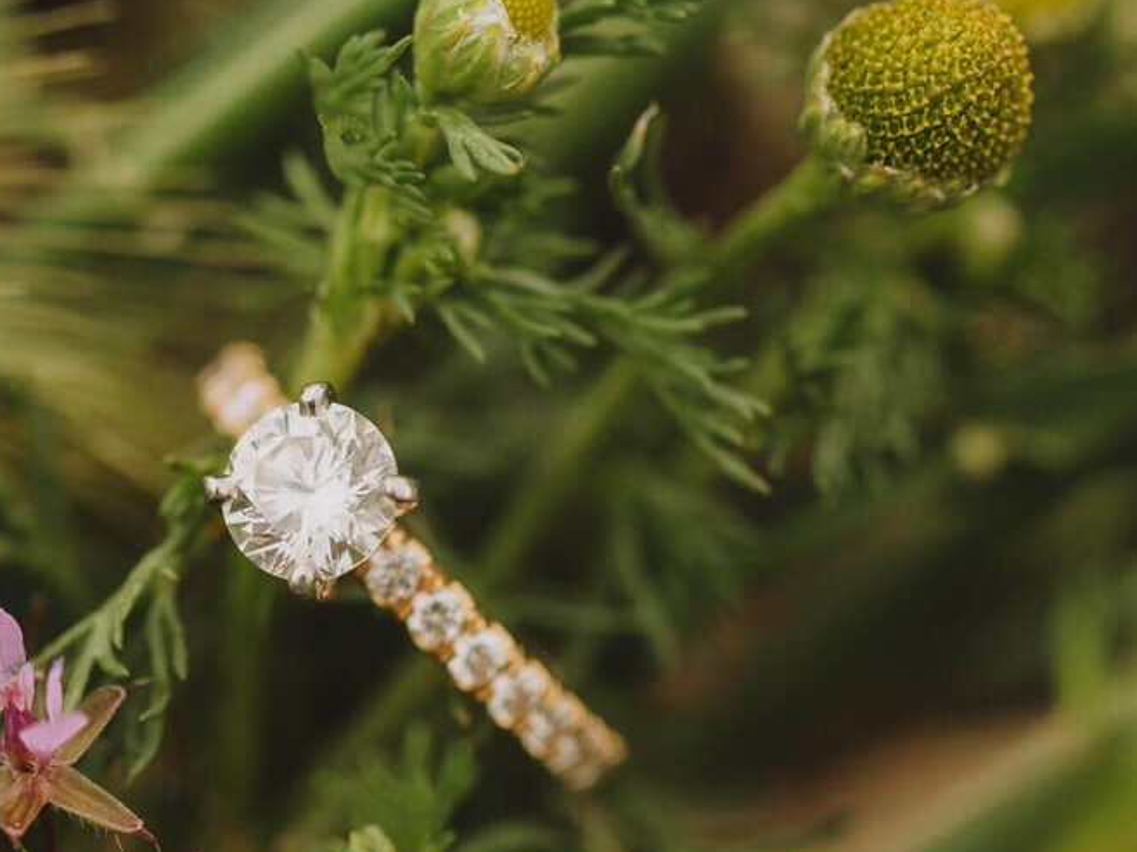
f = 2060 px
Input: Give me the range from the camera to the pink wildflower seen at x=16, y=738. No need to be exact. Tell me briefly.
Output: Around 6 cm.
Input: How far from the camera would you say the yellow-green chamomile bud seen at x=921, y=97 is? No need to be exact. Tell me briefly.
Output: It's roughly 7 cm from the lens.
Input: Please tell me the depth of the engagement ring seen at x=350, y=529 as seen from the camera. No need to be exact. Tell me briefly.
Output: The depth is 7 cm.
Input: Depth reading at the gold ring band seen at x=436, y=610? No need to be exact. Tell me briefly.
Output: Maybe 7 cm.
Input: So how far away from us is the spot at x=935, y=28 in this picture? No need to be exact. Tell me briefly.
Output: It's about 7 cm away.
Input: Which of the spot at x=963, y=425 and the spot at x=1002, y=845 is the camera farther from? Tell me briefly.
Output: I'd go with the spot at x=963, y=425.
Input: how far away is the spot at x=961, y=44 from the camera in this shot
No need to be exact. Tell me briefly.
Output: About 7 cm.
